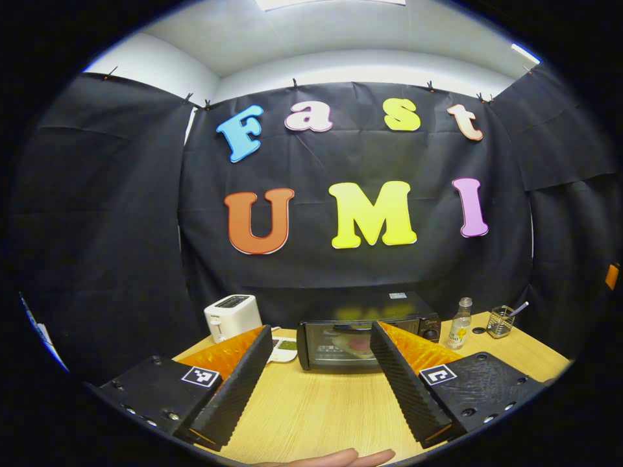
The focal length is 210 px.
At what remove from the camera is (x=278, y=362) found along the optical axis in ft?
1.580

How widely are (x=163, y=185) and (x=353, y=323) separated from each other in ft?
2.991

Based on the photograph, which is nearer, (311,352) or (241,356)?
(241,356)

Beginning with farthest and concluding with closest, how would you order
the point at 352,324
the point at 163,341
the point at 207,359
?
the point at 163,341, the point at 352,324, the point at 207,359

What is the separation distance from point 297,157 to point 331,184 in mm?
201

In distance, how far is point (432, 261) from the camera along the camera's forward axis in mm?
696

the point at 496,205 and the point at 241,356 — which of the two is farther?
the point at 496,205

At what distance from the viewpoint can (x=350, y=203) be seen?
778mm

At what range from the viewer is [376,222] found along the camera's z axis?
2.475 feet

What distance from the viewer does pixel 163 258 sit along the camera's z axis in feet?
2.277

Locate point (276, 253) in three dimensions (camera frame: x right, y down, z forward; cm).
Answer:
(-13.9, 8.8, 80.2)

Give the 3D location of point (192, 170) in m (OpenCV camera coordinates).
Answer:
(-0.557, -0.331, 0.812)

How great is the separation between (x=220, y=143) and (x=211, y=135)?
82 millimetres

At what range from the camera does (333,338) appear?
1.353 ft

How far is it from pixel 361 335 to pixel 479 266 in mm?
661

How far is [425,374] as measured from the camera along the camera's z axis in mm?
59

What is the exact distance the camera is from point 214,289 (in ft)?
2.776

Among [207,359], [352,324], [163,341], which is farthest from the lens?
[163,341]

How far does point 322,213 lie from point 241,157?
1.558ft

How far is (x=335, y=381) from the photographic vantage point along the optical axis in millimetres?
388

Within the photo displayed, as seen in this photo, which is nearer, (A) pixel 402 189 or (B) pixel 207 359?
(B) pixel 207 359

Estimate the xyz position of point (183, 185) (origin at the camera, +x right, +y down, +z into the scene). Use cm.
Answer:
(-59.5, -25.5, 80.5)

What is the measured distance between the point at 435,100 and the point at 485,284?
42.07 inches
